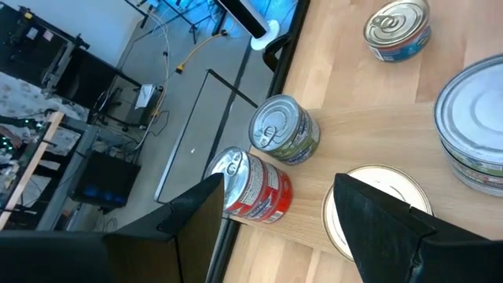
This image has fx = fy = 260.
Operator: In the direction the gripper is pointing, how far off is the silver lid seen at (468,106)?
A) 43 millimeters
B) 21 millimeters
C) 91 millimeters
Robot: C
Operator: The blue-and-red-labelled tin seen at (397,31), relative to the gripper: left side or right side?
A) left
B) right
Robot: B
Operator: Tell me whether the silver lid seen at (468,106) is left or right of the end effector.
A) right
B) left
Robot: A
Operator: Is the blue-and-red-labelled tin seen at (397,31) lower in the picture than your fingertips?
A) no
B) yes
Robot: A
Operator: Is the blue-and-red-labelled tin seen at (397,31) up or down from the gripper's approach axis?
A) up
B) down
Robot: A
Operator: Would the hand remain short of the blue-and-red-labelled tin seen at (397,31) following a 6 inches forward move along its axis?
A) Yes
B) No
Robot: A
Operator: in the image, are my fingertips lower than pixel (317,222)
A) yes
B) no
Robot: B
